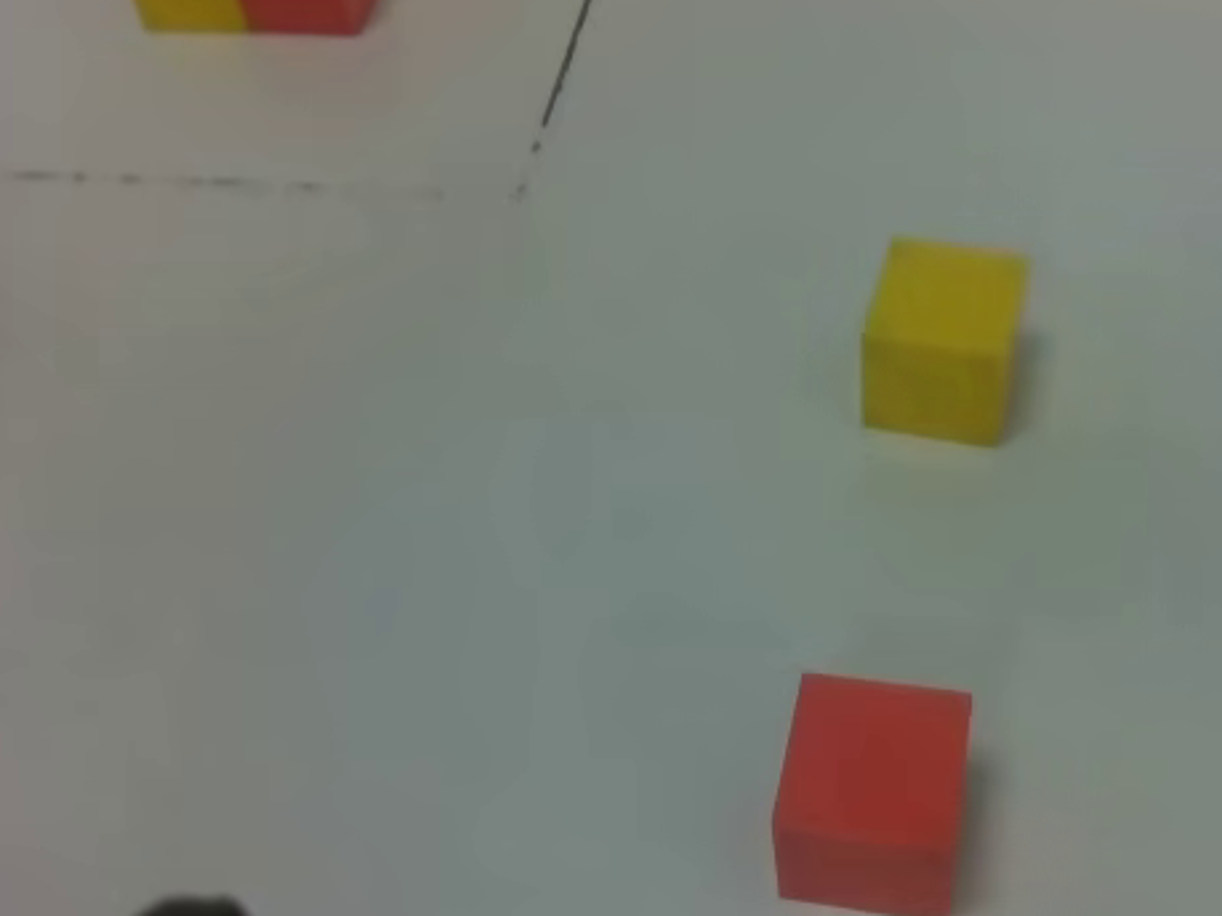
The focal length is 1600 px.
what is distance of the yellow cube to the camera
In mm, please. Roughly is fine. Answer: 439
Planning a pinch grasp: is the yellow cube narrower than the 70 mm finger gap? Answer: Yes
